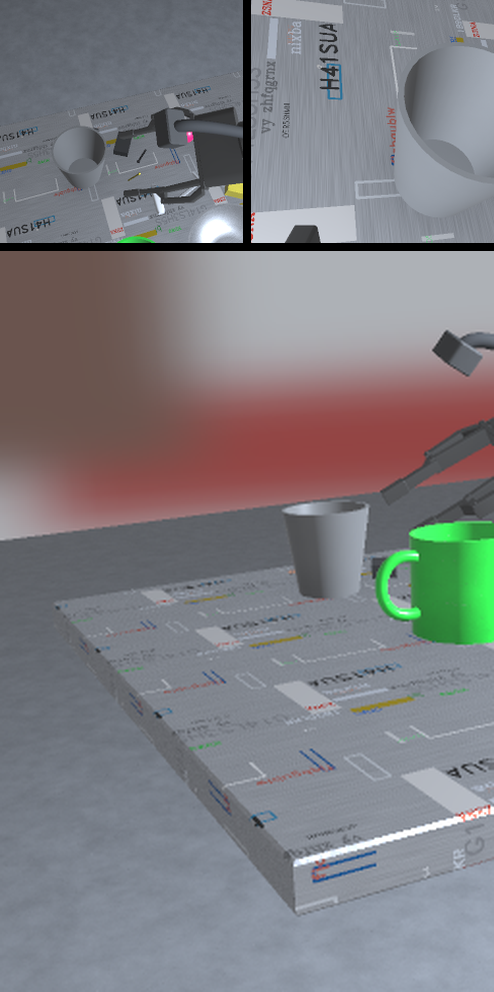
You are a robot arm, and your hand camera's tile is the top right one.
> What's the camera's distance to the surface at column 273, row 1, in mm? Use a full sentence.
In camera coordinates, the surface at column 273, row 1 has a depth of 311 mm.
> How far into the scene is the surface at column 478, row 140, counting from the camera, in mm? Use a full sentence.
The depth of the surface at column 478, row 140 is 232 mm.
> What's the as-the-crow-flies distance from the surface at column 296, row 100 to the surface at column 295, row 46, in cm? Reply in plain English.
Straight-line distance, the surface at column 296, row 100 to the surface at column 295, row 46: 5.1 cm.
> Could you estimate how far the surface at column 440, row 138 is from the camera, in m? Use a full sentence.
The camera sees the surface at column 440, row 138 at a depth of 0.251 m.
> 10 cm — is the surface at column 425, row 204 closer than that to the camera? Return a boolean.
False
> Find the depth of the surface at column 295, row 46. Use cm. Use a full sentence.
Along the camera's viewing axis, the surface at column 295, row 46 is 28.8 cm out.
